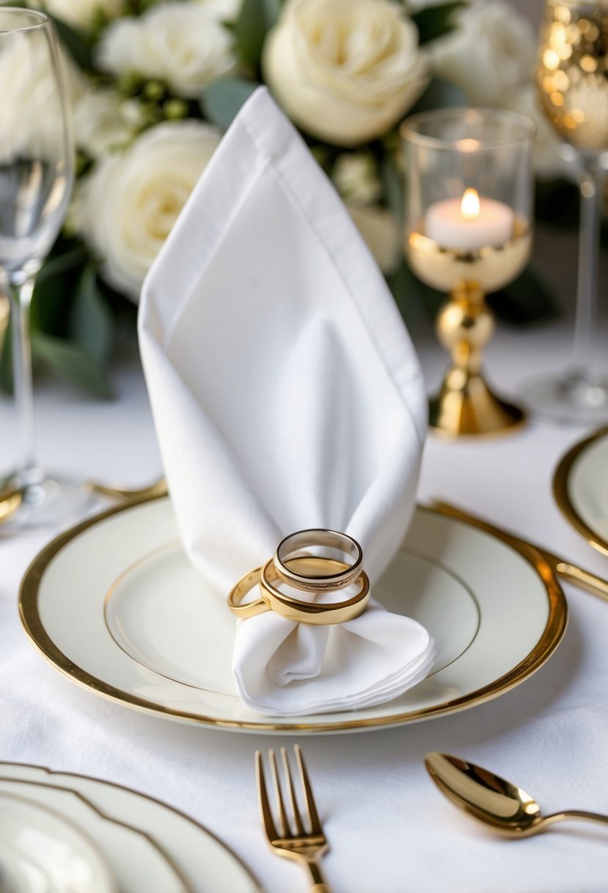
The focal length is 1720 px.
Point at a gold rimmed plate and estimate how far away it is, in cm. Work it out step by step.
Pixel: (189, 628)
Edge pixels: (24, 615), (563, 623)
Apparent size = sqrt((563 - 24)^2 + (623 - 615)^2) = 539 px
Real size: about 22.6 cm
Depth = focal length * real size / apparent size = 1720 * 22.6 / 539 = 72.1 cm
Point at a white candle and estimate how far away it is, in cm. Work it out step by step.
Pixel: (469, 222)
Edge pixels: (425, 222), (513, 220)
Apparent size = sqrt((513 - 425)^2 + (222 - 220)^2) = 88 px
Real size: about 4.9 cm
Depth = focal length * real size / apparent size = 1720 * 4.9 / 88 = 95.8 cm
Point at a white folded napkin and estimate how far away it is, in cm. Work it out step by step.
Pixel: (286, 405)
Edge pixels: (242, 111), (331, 709)
Apparent size = sqrt((331 - 242)^2 + (709 - 111)^2) = 605 px
Real size: about 26.4 cm
Depth = focal length * real size / apparent size = 1720 * 26.4 / 605 = 75.1 cm
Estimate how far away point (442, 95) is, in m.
1.036
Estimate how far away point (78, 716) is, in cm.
69.1
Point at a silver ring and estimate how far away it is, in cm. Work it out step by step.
Pixel: (322, 542)
Edge pixels: (273, 557), (362, 561)
Apparent size = sqrt((362 - 273)^2 + (561 - 557)^2) = 89 px
Real size: about 3.5 cm
Depth = focal length * real size / apparent size = 1720 * 3.5 / 89 = 67.6 cm
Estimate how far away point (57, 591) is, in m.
0.733
